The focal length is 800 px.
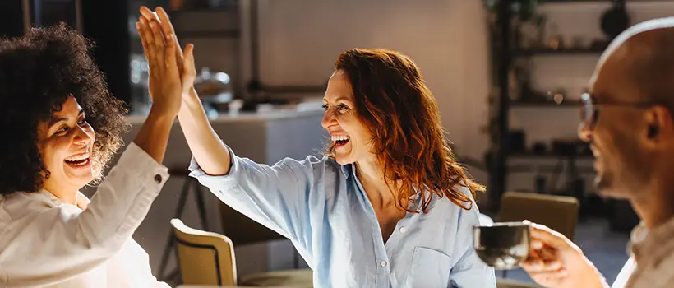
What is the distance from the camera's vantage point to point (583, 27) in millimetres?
7102

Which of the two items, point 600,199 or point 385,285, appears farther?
point 600,199

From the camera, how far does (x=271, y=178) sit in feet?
5.89

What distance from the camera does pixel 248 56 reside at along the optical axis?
26.4ft

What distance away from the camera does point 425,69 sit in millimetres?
7320

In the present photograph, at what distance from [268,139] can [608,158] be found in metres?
3.61

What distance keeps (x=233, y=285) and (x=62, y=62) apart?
1167mm

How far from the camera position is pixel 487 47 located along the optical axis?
7.26m

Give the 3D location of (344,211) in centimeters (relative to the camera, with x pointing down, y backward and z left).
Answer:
(15, -184, -2)

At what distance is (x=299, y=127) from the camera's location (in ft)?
17.0

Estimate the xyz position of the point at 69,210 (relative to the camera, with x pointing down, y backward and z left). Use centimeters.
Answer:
(13, -153, 51)

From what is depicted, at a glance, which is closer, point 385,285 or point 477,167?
point 385,285

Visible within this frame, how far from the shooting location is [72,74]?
5.24 ft

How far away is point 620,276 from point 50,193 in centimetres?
107

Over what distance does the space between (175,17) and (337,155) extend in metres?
6.72

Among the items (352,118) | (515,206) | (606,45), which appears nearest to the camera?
(352,118)

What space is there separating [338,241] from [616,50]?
0.85 m

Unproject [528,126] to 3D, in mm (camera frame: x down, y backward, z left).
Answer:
(-161, -7316, -1739)

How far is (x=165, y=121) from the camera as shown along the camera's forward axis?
138 cm

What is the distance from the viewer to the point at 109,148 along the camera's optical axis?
1.74 meters

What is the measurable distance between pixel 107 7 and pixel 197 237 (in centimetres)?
273

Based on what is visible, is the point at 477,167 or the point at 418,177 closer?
the point at 418,177

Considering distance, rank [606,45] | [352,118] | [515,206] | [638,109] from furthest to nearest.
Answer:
1. [606,45]
2. [515,206]
3. [352,118]
4. [638,109]
